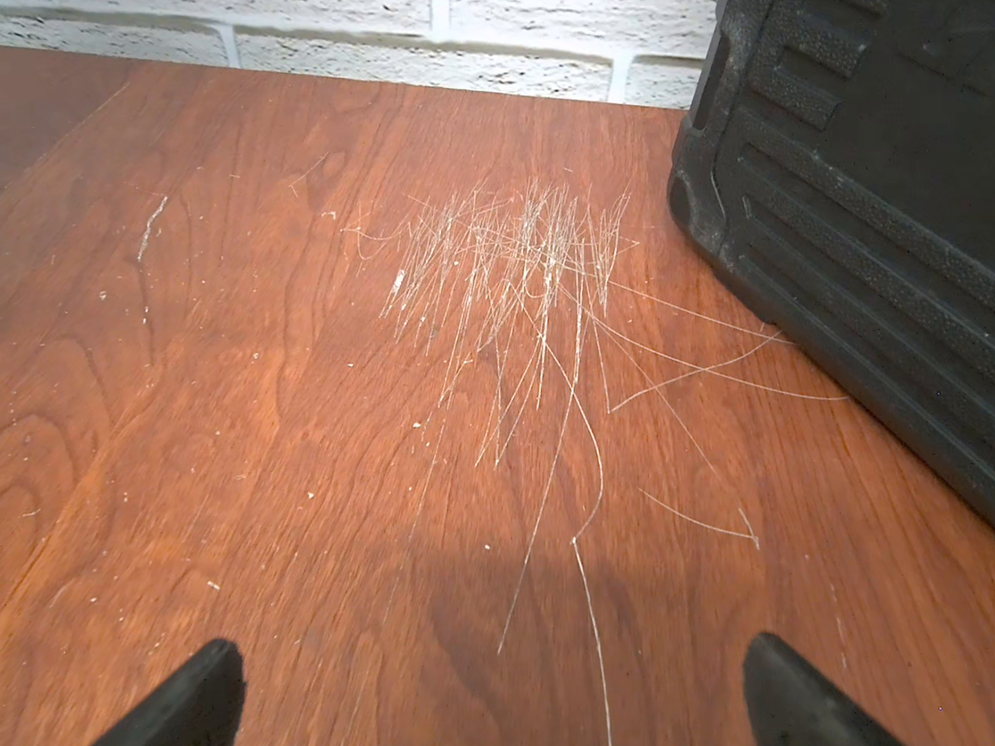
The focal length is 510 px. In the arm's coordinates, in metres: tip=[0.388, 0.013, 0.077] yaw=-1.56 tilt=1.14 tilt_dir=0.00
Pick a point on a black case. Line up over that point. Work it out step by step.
Black case: at (973, 244)
Spot straight below the gripper: (496, 717)
Error right in the image ≈ 0.146 m
Error up in the image ≈ 0.108 m
Image right, in the arm's axes = (cos(yaw), sin(yaw)) = (cos(-1.56), sin(-1.56)) = (0.011, -1.000)
Image up, in the arm's axes = (-sin(yaw), cos(yaw)) = (1.000, 0.011)
Move = error right · image right + error up · image up = 0.146 · (0.011, -1.000) + 0.108 · (1.000, 0.011) = (0.110, -0.145) m
New position = tip + move = (0.388, 0.013) + (0.110, -0.145) = (0.498, -0.132) m
Distance to move = √(0.110² + (-0.145)²) = 0.182 m
Already lined up (within 0.02 m)? 0.182 ≥ 0.02, so no
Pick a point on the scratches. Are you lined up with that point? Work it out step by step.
Scratches: at (524, 260)
Spot straight below the gripper: (496, 717)
Error right in the image ≈ 0.013 m
Error up in the image ≈ 0.183 m
Image right, in the arm's axes = (cos(yaw), sin(yaw)) = (cos(-1.56), sin(-1.56)) = (0.011, -1.000)
Image up, in the arm's axes = (-sin(yaw), cos(yaw)) = (1.000, 0.011)
Move = error right · image right + error up · image up = 0.013 · (0.011, -1.000) + 0.183 · (1.000, 0.011) = (0.183, -0.011) m
New position = tip + move = (0.388, 0.013) + (0.183, -0.011) = (0.571, 0.002) m
Distance to move = √(0.183² + (-0.011)²) = 0.183 m
Lined up (within 0.02 m)? 0.183 ≥ 0.02, so no
